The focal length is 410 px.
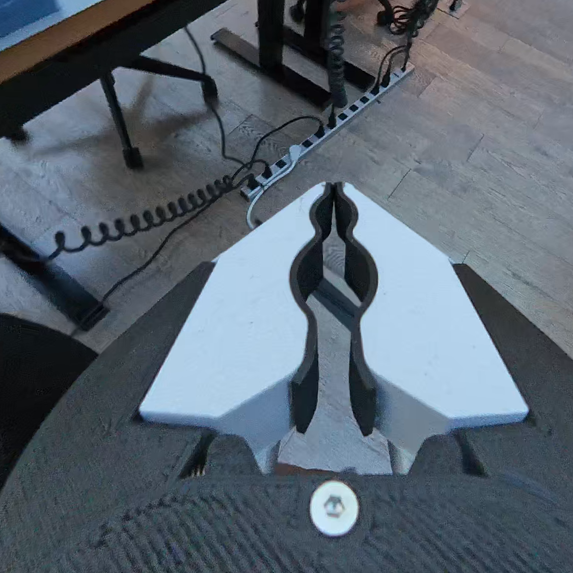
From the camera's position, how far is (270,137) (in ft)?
4.626

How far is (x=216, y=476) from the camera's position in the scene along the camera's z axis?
5.9 cm

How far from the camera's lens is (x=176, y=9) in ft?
1.983

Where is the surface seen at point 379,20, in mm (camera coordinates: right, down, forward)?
(413, -1185, 1621)

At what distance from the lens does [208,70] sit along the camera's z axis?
59.77 inches

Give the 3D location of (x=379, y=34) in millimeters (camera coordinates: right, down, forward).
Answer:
(415, -1118, 1629)

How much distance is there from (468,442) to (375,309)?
2.9 cm

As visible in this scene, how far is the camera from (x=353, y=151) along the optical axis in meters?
1.397

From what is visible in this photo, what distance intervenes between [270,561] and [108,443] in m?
0.030

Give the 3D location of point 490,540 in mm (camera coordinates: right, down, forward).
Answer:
(24, 29, 50)

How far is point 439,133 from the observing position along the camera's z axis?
143.4cm

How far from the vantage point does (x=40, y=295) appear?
1.203 m

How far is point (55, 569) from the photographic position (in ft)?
0.175

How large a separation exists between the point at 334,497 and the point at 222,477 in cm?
1.5

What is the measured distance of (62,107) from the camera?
1.428 meters
